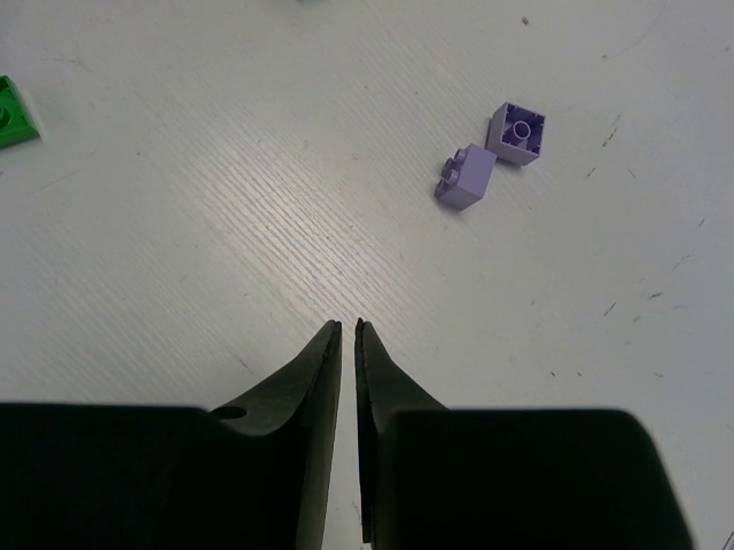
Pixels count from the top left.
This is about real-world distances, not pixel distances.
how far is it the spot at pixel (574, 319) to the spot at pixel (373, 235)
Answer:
About 15.9 cm.
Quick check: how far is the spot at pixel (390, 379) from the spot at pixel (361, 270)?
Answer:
It's about 19.7 cm.
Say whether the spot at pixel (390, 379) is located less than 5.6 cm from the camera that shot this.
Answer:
No.
